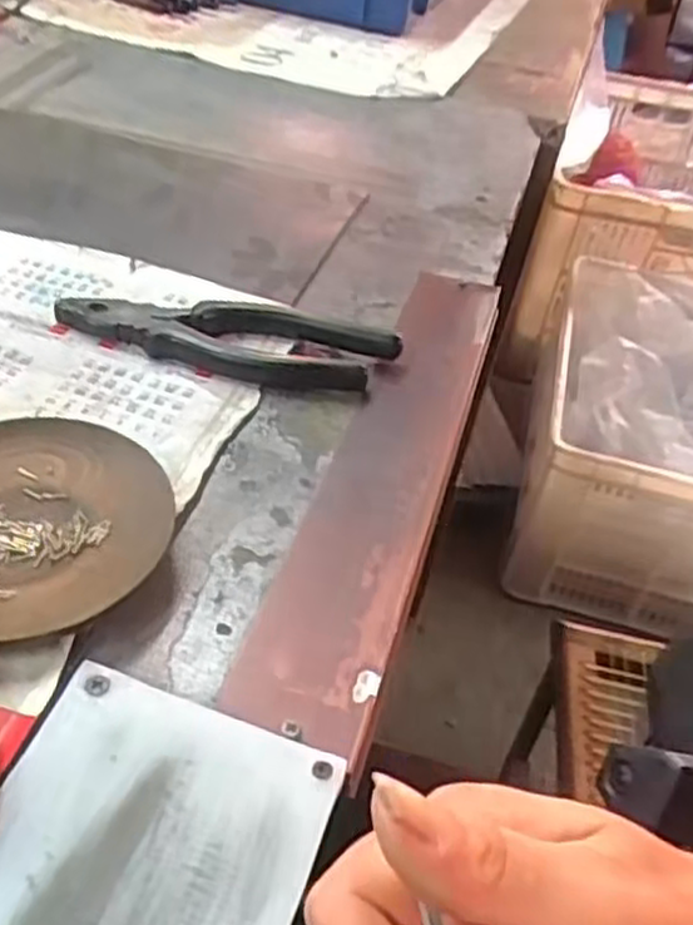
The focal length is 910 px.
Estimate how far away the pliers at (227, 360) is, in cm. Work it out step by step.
Opposite edges: (56, 301), (368, 373)
Physical size across the view ≈ 16.0 cm
Size in pixels = √((368 − 56)² + (373 − 301)²) = 320 px
Distance = focal length × physical size / size in pixels = 910 × 16.0 / 320 = 45.5 cm
